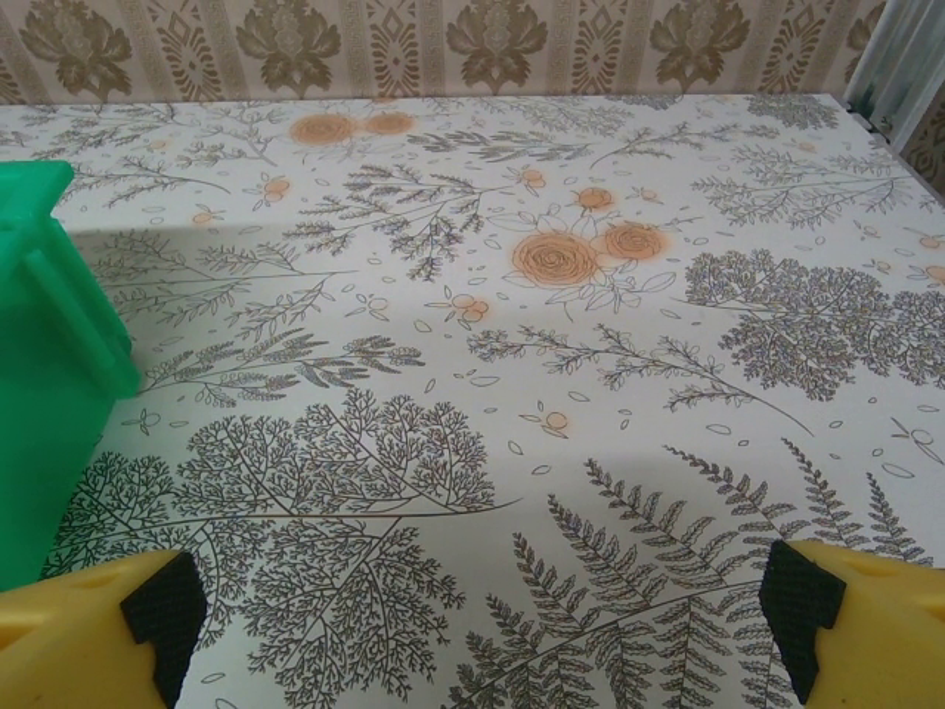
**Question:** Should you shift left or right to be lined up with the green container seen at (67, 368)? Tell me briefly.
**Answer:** Left for the green container.

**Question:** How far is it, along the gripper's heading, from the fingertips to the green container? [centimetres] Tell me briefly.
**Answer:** Approximately 9.6 centimetres.

